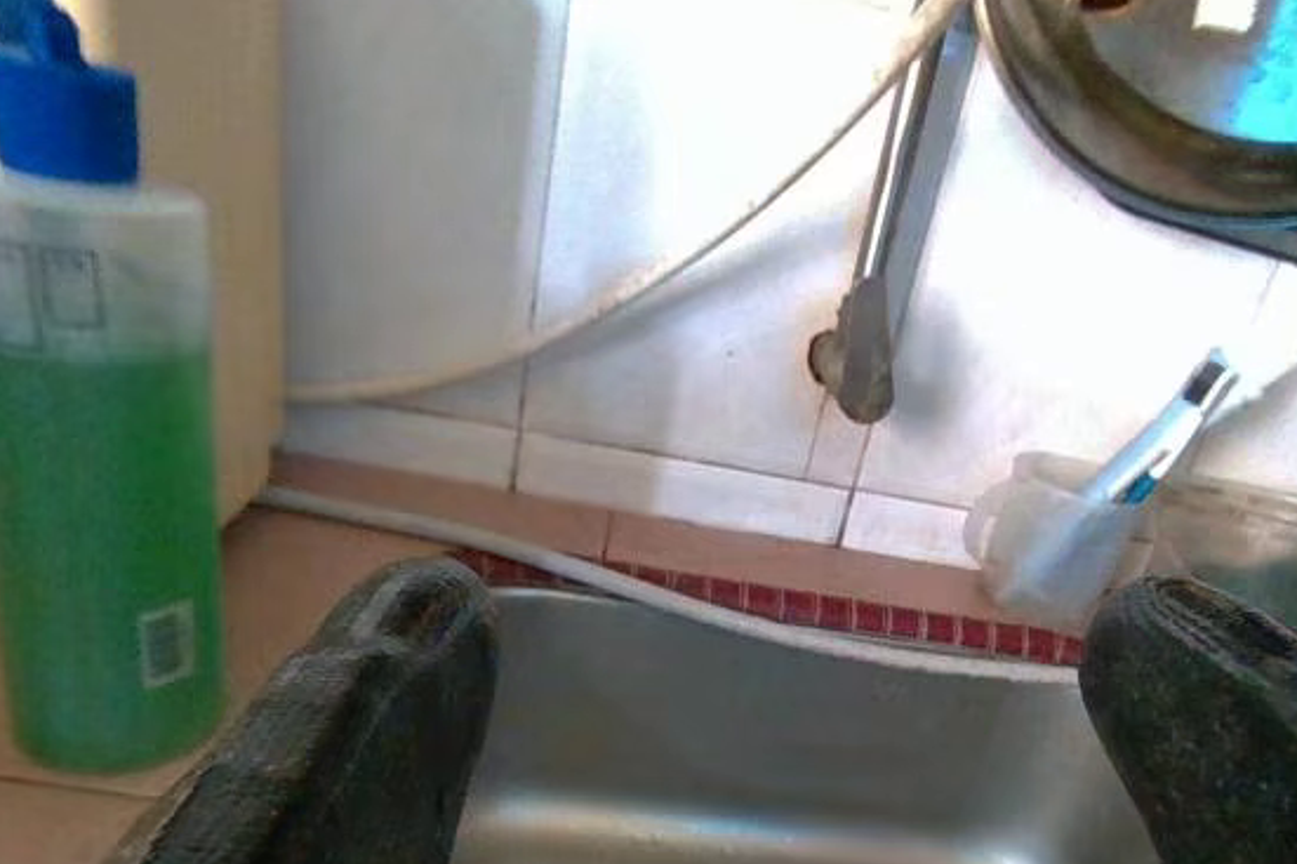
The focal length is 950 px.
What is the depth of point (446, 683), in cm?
8.6
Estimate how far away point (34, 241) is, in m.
0.220
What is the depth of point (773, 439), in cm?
52.7
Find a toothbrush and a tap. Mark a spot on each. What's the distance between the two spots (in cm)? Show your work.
Toothbrush: pixel (1140, 462), depth ~ 47.4 cm
Tap: pixel (874, 269), depth ~ 45.7 cm
Offset in the image plane ~ 16.5 cm
Depth offset = 47.4 - 45.7 = 1.7 cm
Distance = sqrt(offset in the image plane**2 + depth offset**2) = sqrt(16.5**2 + 1.7**2) = 16.6 cm
